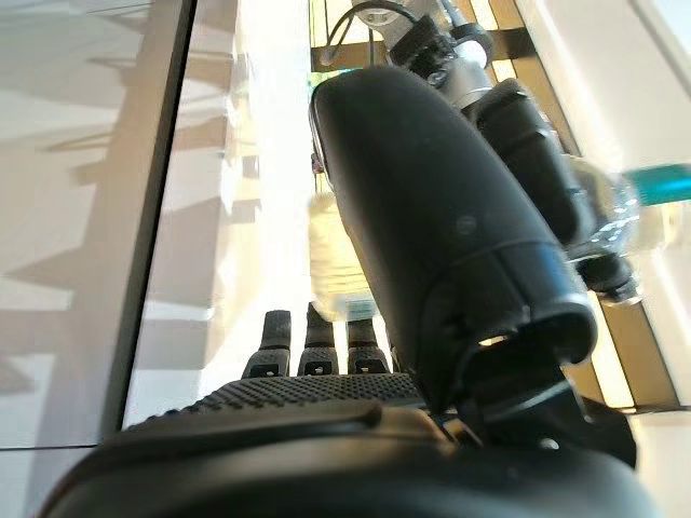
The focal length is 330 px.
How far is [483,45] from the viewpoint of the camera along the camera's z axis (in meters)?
0.210

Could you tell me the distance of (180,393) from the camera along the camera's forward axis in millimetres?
188

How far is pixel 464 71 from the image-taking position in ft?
0.678

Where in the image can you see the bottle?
(332,259)

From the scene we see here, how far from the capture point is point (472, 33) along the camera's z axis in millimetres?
206

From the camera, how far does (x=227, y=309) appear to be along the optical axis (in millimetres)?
206

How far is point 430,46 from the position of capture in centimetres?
20.1

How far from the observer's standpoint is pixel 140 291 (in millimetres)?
230

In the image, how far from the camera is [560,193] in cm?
12.3
